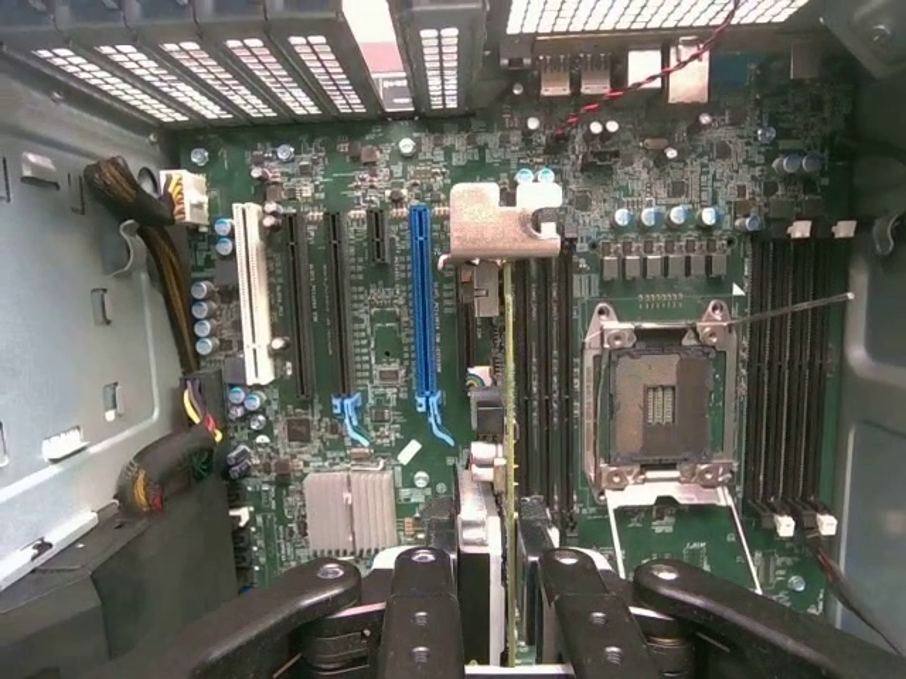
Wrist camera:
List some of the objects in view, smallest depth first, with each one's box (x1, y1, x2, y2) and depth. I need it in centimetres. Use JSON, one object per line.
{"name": "black cable bundle", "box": [84, 157, 198, 373], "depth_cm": 20.2}
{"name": "black cable bundle", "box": [116, 423, 215, 513], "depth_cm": 21.6}
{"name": "black cable bundle", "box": [805, 532, 906, 656], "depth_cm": 25.3}
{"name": "green computer motherboard", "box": [181, 55, 851, 613], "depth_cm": 26.0}

